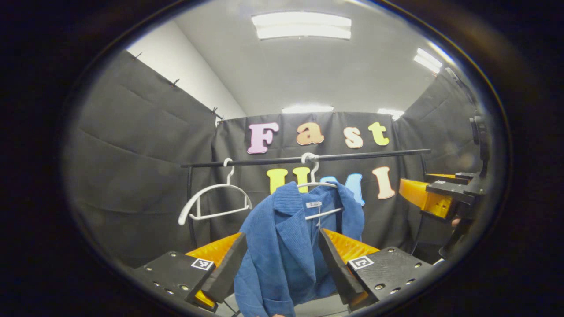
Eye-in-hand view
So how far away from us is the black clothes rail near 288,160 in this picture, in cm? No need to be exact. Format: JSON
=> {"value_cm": 44}
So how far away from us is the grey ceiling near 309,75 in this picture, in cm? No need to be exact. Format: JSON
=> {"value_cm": 212}
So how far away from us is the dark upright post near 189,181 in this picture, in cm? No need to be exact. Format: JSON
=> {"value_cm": 50}
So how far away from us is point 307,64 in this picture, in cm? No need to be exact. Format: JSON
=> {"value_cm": 185}
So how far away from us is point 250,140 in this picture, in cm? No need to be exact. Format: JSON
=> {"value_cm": 134}
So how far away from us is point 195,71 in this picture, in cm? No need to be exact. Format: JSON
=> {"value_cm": 147}
